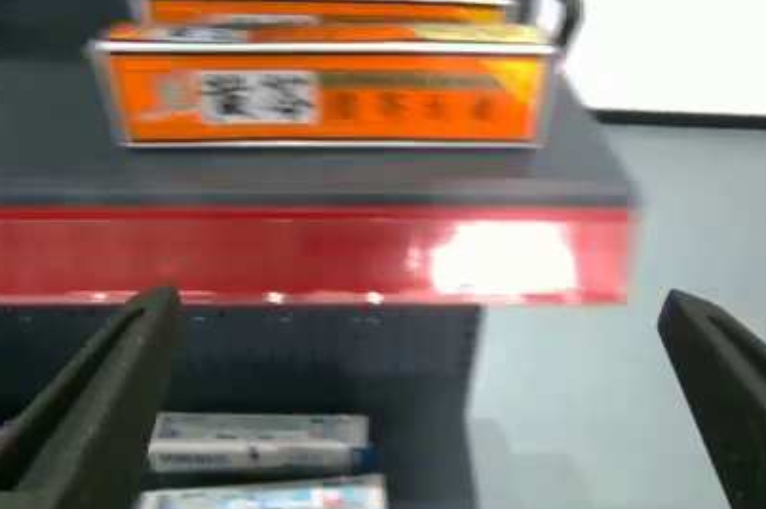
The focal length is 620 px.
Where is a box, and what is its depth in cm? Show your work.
Position in the image: (419, 84)
Opposite edges: (103, 86), (548, 86)
Size in pixels = 548 - 103 = 445 px
True size ≈ 18.6 cm
Distance = focal length · true size / size in pixels = 620 · 18.6 / 445 = 25.9 cm
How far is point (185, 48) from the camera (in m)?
0.247
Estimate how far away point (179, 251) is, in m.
0.266
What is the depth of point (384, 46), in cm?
25.2
